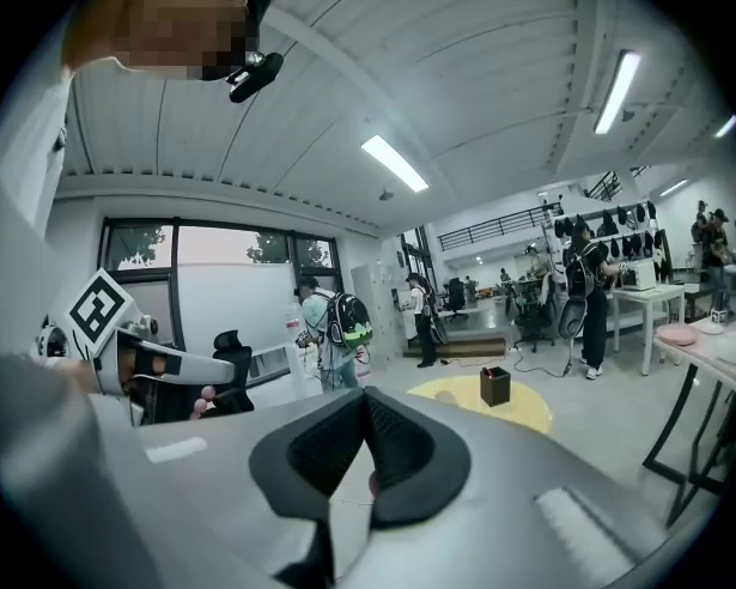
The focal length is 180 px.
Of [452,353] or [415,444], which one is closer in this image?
[415,444]

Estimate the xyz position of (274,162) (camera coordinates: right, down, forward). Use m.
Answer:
(-1.031, -1.483, 1.620)

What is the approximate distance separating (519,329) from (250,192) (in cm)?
467.1

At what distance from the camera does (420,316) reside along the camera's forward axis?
2.88m

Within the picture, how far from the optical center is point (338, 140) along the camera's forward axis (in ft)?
5.11

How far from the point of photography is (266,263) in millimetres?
2454

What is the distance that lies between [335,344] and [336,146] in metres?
2.01

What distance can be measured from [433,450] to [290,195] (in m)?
2.94

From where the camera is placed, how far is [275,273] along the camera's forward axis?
2.56 meters

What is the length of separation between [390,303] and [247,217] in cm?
272.0

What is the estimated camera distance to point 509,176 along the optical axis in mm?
2413

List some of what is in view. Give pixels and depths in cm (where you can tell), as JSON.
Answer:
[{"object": "case", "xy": [448, 399]}, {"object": "box", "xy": [496, 386], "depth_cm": 53.4}]

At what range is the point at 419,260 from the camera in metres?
5.76

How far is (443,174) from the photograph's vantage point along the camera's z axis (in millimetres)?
2164

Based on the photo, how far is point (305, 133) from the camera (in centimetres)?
137.2

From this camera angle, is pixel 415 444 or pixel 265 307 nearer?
pixel 415 444

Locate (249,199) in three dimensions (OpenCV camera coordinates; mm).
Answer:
(-1521, -1239, 1927)

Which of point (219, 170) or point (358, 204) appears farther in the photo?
point (358, 204)
